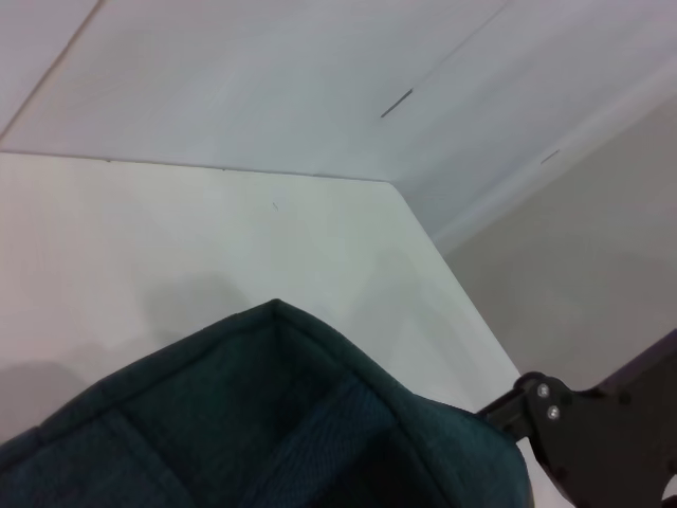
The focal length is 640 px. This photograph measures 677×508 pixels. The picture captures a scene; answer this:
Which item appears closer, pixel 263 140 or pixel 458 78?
pixel 263 140

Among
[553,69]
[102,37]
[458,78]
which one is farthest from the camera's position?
[553,69]

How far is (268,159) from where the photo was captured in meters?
0.609

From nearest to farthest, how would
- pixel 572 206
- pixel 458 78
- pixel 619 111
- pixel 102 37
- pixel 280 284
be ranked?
1. pixel 102 37
2. pixel 280 284
3. pixel 458 78
4. pixel 619 111
5. pixel 572 206

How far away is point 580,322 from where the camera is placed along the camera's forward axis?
1407mm

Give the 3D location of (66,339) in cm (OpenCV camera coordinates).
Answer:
(-15.0, 4.7, 36.7)

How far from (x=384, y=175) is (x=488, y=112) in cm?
15.1

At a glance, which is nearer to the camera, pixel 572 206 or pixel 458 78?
pixel 458 78

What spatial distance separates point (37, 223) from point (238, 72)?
0.552ft

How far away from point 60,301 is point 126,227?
0.089m

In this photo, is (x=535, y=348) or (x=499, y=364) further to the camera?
(x=535, y=348)

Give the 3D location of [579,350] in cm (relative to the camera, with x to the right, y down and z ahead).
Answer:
(53.6, 20.4, 140.8)

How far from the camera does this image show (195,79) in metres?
0.436

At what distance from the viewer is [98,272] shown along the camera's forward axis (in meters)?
0.411

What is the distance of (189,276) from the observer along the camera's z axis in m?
0.472

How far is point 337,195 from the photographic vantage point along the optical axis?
2.412ft

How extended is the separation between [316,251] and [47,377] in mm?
323

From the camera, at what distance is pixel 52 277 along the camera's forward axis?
382mm

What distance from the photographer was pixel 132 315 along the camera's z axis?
16.21 inches

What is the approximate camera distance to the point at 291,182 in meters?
0.666

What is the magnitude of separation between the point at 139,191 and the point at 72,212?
0.067 metres

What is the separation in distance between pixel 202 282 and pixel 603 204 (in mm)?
1136

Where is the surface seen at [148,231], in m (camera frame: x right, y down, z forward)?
(-0.132, -0.018, 0.466)
